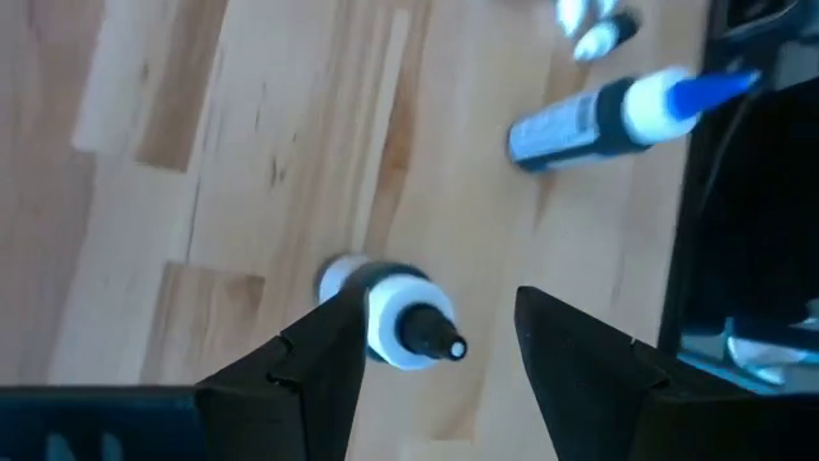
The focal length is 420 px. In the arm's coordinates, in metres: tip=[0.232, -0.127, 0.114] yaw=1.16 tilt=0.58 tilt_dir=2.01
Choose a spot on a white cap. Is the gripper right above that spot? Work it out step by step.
White cap: pixel (387, 327)
Going straight down, the gripper lands at: (422, 301)
Gap right in the image ≈ -0.010 m
Gap up in the image ≈ -0.008 m
Image right, in the arm's axes = (cos(yaw), sin(yaw)) = (cos(1.16), sin(1.16)) = (0.399, 0.917)
Image up, in the arm's axes = (-sin(yaw), cos(yaw)) = (-0.917, 0.399)
Move = gap right × image right + gap up × image up = -0.010 × (0.399, 0.917) + (-0.008) × (-0.917, 0.399) = (0.003, -0.012) m
New position = tip + move = (0.232, -0.127) + (0.003, -0.012) = (0.235, -0.139) m
Distance to move = √(0.003² + (-0.012)²) = 0.012 m
Lined up (within 0.02 m)? 0.012 < 0.02, so yes
